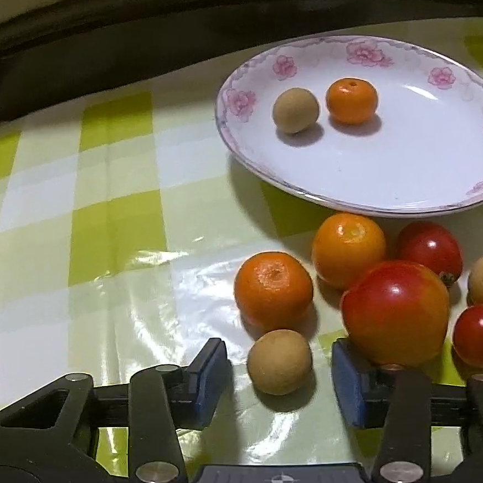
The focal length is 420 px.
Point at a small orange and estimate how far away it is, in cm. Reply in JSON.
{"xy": [352, 101], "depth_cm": 23.9}
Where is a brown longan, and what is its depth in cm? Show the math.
Location: (294, 110)
Edges: (288, 89), (303, 132)
Size in the image = √((303 − 288)² + (132 − 89)²) = 46 px
True size ≈ 2.7 cm
Depth = focal length × true size / size in the image = 420 × 2.7 / 46 = 24.7 cm
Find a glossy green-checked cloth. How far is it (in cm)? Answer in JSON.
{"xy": [89, 224], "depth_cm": 21.6}
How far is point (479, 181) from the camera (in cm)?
20.8
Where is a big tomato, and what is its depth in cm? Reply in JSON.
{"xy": [395, 313], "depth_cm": 13.8}
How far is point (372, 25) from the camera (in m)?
0.309
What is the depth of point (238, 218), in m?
0.217
